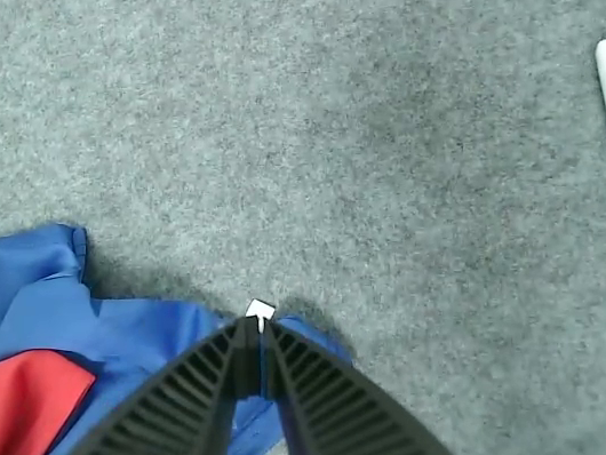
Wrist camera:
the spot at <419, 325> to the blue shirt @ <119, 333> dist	16.0 centimetres
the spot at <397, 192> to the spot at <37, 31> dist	24.7 centimetres
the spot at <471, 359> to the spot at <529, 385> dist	3.2 centimetres
